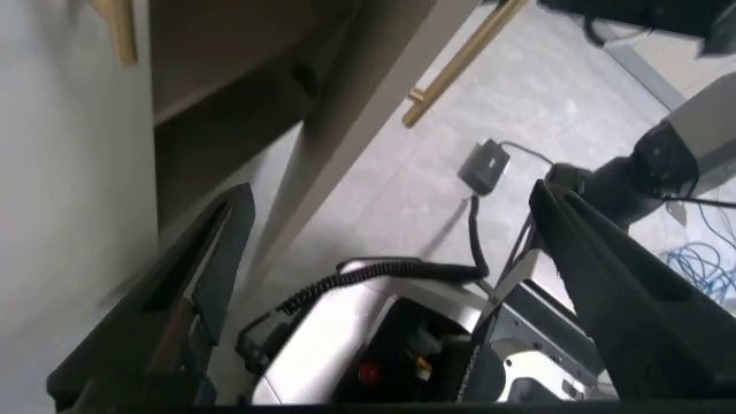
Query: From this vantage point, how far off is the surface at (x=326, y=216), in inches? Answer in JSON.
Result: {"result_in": 32.0}
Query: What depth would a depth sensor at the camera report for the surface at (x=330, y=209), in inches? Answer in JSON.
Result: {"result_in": 32.5}
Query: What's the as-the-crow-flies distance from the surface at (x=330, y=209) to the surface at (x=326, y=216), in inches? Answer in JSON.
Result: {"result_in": 0.9}
